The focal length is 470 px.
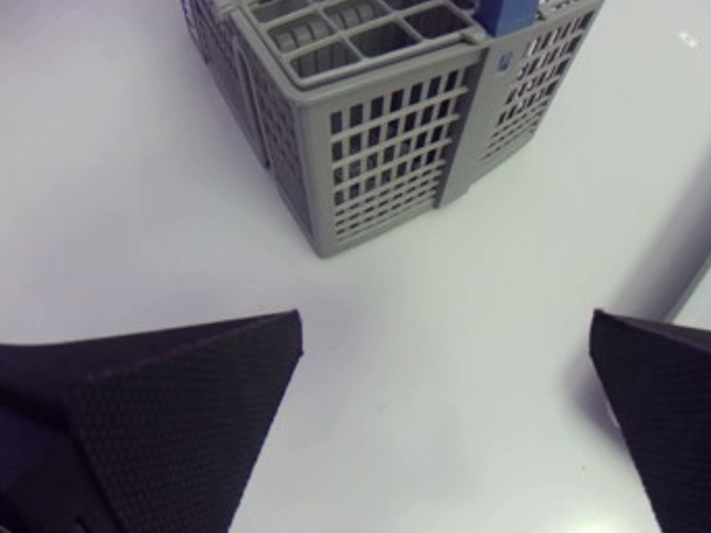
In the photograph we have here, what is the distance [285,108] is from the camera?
0.467ft

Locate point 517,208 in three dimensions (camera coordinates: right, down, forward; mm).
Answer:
(86, -30, 240)

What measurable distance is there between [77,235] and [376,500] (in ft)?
0.67

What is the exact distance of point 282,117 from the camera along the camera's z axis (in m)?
0.15

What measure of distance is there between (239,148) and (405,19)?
0.494 feet

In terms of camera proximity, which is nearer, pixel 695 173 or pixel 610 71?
pixel 695 173

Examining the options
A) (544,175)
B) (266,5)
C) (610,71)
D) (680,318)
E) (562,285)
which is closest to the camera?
(266,5)

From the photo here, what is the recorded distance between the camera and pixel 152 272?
22.8 centimetres

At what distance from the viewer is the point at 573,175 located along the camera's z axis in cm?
24.8

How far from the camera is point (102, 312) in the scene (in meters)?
0.22

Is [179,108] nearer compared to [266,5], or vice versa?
[266,5]

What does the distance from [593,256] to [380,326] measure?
120 millimetres

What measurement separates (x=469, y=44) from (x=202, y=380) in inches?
4.60

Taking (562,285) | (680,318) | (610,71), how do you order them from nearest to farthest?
(680,318) → (562,285) → (610,71)

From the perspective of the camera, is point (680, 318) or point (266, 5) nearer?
point (266, 5)

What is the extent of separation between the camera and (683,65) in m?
0.29

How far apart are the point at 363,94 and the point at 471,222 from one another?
0.419 feet

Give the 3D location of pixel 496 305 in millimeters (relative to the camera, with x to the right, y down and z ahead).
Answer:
(67, 20, 220)

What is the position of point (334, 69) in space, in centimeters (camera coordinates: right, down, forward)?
(-0.7, -5.3, 12.0)

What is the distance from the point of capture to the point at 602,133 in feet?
0.85

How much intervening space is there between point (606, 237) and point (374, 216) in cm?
13.1

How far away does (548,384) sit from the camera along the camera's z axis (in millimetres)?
204

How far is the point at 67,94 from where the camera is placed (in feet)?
0.91
